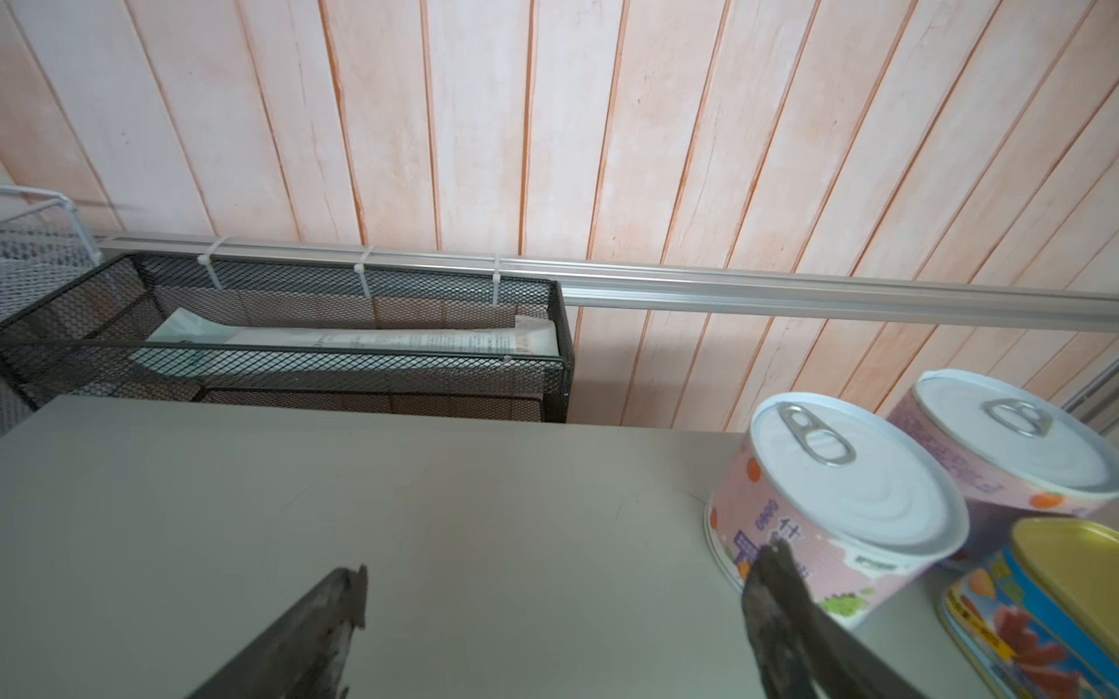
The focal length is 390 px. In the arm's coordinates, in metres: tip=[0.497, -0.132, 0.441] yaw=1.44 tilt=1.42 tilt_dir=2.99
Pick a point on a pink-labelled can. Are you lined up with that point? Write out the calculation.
Pink-labelled can: at (833, 484)
Spot straight below the gripper: below the image
Error right in the image ≈ 0.114 m
Error up in the image ≈ 0.048 m
Image right, in the arm's axes = (cos(yaw), sin(yaw)) = (cos(1.44), sin(1.44)) = (0.130, 0.991)
Image up, in the arm's axes = (-sin(yaw), cos(yaw)) = (-0.991, 0.130)
Move = error right * image right + error up * image up = 0.114 * (0.130, 0.991) + 0.048 * (-0.991, 0.130) = (-0.033, 0.119) m
New position = tip + move = (0.497, -0.132) + (-0.033, 0.119) = (0.464, -0.013) m
Length of the move = sqrt((-0.033)^2 + 0.119^2) = 0.123 m
Lined up (within 0.02 m)? 0.123 >= 0.02, so no
